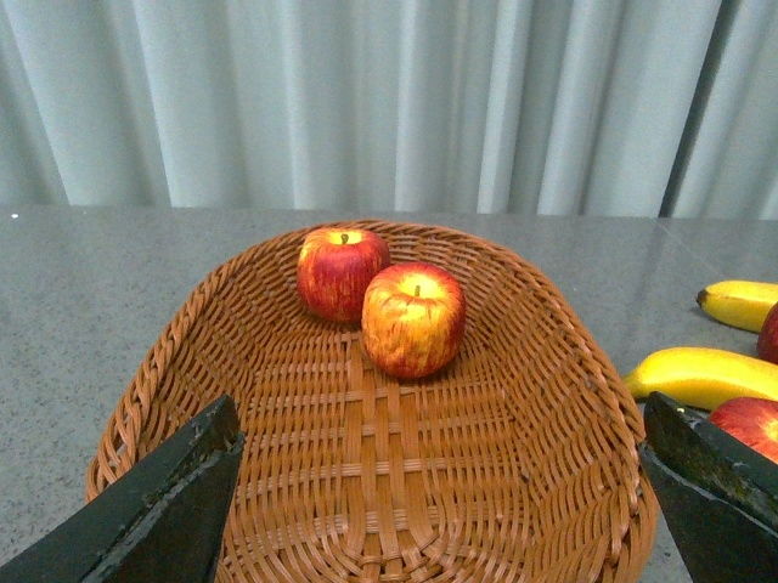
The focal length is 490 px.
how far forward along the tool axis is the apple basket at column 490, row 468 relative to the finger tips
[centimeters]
10.3 cm
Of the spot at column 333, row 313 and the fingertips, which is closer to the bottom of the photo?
the fingertips
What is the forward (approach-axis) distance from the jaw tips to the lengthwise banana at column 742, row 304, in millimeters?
262 mm
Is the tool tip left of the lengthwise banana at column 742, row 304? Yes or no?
yes
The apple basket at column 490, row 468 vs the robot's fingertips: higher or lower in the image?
lower
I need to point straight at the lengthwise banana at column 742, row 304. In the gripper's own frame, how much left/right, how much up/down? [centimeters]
right: 28.3 cm, down: 13.2 cm
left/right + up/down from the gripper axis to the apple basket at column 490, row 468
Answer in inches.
right: 1.8 in, down: 5.5 in
